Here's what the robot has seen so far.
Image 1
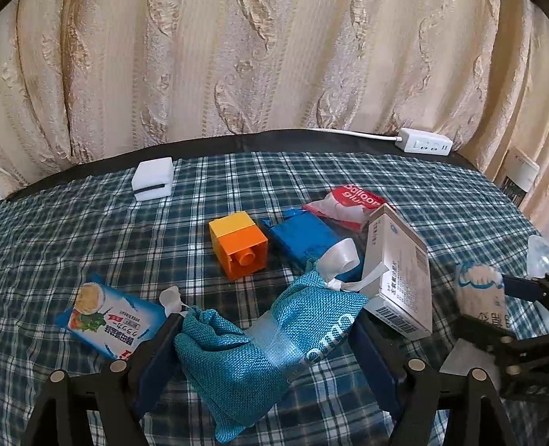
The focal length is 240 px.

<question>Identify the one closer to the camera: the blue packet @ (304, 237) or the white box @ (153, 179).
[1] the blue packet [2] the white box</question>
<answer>[1] the blue packet</answer>
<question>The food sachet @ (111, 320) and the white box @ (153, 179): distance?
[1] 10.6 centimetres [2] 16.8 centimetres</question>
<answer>[2] 16.8 centimetres</answer>
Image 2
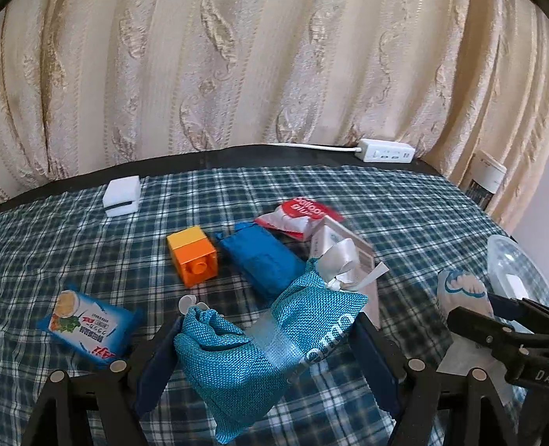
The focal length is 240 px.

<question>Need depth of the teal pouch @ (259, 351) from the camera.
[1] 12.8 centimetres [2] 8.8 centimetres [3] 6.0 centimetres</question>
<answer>[2] 8.8 centimetres</answer>
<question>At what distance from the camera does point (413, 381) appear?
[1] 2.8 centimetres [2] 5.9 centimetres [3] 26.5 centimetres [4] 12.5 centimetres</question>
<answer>[2] 5.9 centimetres</answer>
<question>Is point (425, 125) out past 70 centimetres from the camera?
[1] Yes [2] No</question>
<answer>[2] No</answer>
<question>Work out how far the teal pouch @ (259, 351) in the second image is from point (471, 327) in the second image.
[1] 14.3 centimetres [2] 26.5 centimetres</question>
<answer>[1] 14.3 centimetres</answer>
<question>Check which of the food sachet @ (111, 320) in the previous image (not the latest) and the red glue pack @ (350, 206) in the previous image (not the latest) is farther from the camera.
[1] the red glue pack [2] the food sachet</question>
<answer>[1] the red glue pack</answer>
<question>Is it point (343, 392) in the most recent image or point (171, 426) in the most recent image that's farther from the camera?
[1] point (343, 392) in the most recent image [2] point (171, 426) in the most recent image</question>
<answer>[1] point (343, 392) in the most recent image</answer>
